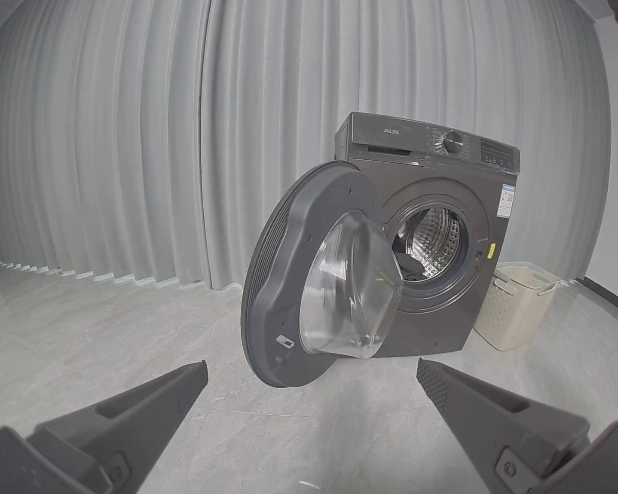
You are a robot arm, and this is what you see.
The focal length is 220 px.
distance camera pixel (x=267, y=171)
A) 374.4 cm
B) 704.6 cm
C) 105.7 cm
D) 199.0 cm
C) 105.7 cm
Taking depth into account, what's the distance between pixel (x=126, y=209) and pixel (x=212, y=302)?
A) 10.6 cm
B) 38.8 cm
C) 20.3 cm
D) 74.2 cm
D) 74.2 cm
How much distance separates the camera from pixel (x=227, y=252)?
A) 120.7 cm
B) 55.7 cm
A) 120.7 cm
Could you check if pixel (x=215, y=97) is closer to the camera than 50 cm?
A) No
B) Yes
A) No
